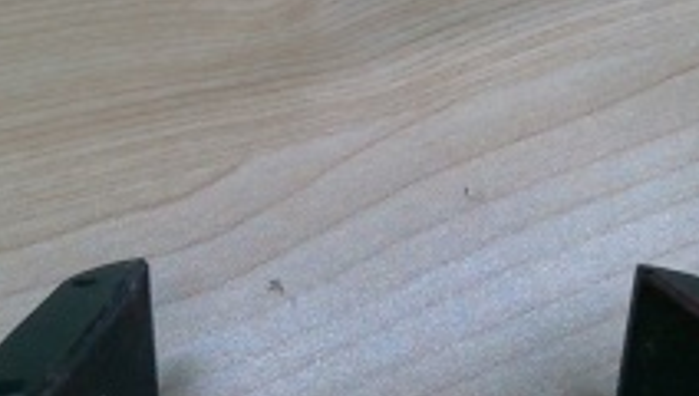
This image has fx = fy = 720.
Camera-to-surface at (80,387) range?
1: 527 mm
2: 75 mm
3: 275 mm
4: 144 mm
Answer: 2
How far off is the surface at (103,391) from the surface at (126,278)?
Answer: 17 mm.
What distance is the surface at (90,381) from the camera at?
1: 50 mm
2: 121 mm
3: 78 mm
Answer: 3
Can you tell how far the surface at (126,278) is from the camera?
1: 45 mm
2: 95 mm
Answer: 2
